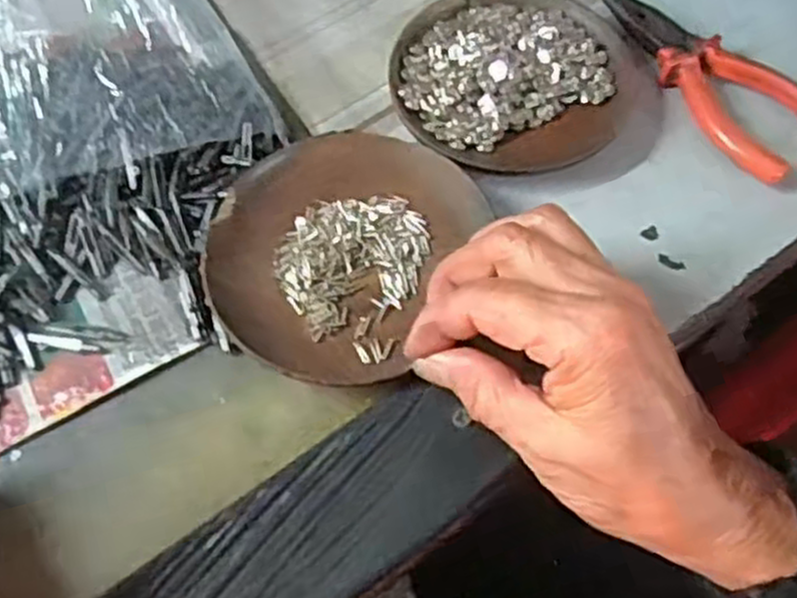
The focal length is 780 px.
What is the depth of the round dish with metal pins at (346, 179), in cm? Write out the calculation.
Endpoints: (410, 141), (278, 371)
True size ≈ 11.0 cm
Apparent size = sqrt((410 - 278)^2 + (371 - 141)^2) = 265 px
Depth = focal length * true size / apparent size = 780 * 11.0 / 265 = 32.4 cm
